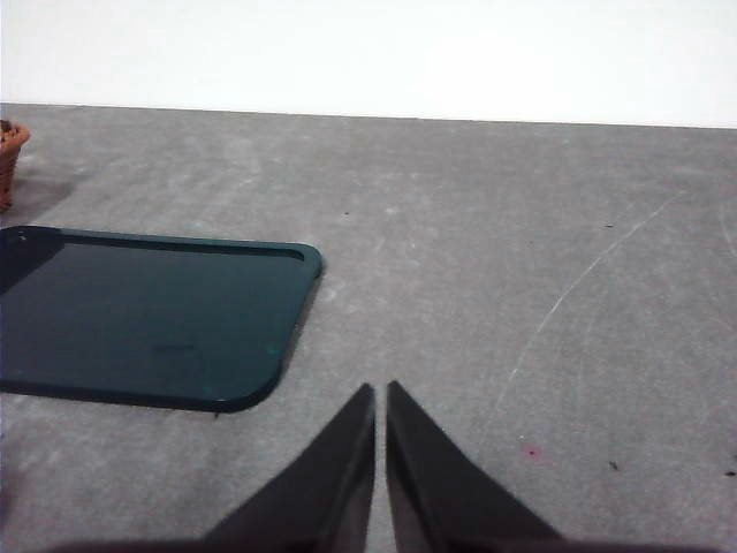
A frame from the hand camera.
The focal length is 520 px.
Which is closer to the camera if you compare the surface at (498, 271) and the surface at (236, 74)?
the surface at (498, 271)
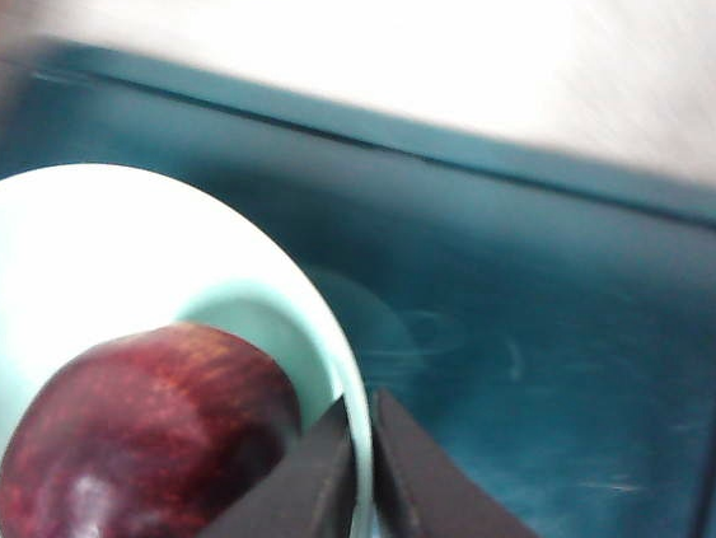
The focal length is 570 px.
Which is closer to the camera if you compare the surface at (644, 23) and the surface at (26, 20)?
the surface at (644, 23)
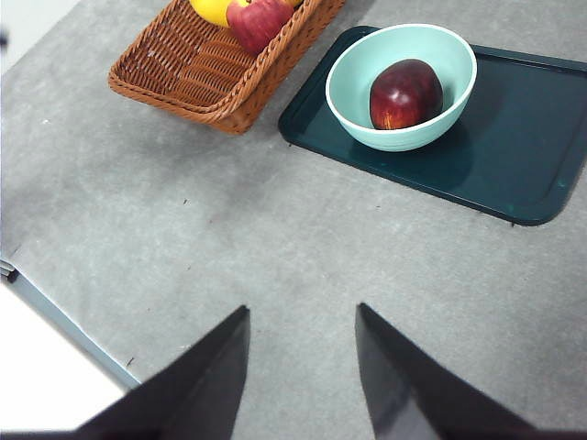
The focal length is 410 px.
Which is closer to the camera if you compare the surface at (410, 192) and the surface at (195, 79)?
the surface at (410, 192)
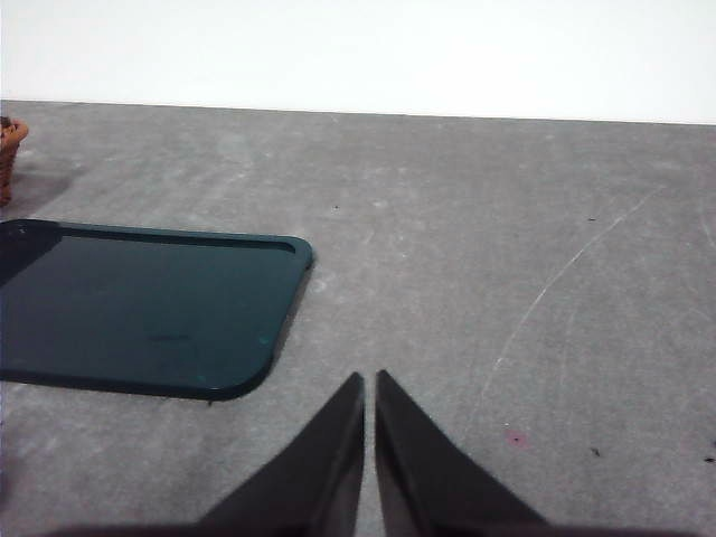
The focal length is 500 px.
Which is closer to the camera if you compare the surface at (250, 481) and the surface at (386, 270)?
the surface at (250, 481)
